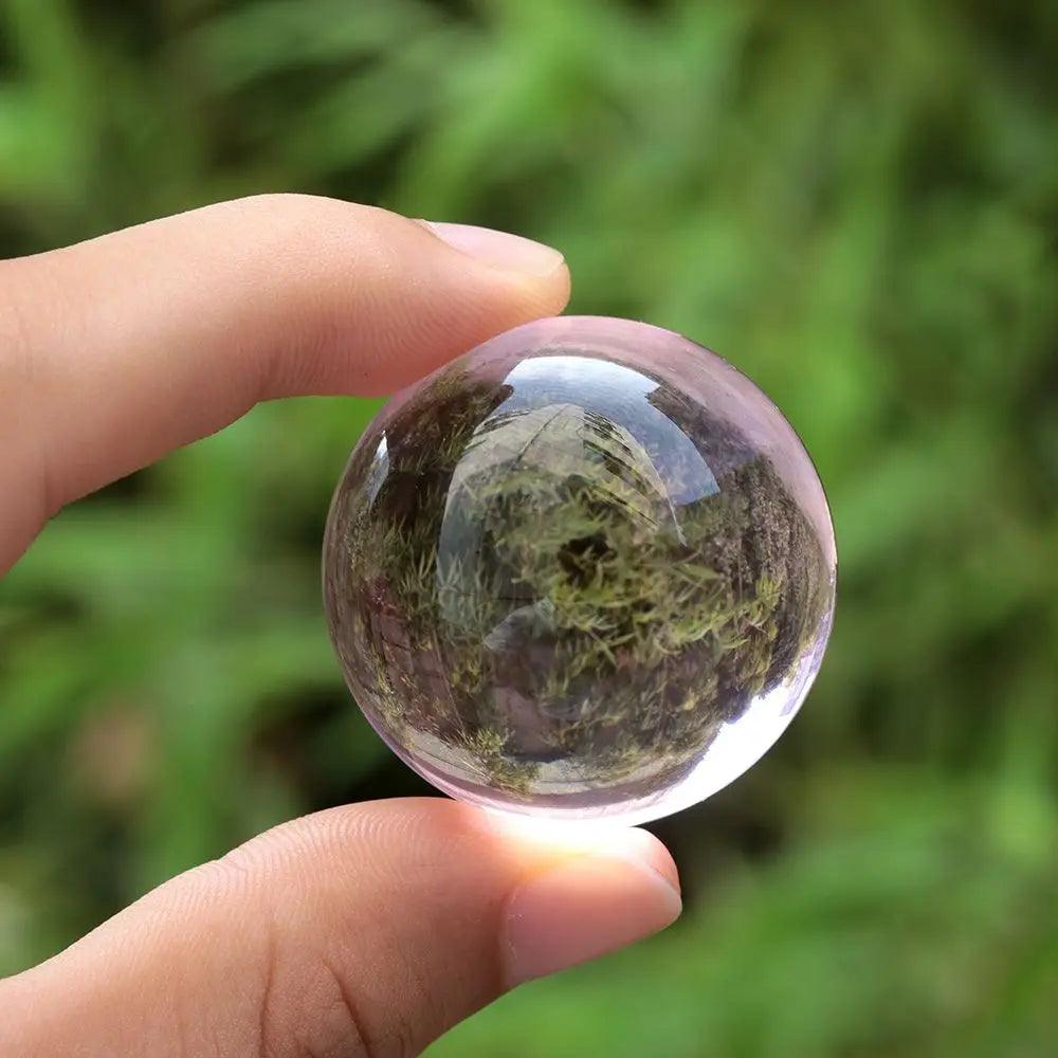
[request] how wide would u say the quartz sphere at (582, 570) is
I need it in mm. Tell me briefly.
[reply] The quartz sphere at (582, 570) is roughly 40 millimetres across.
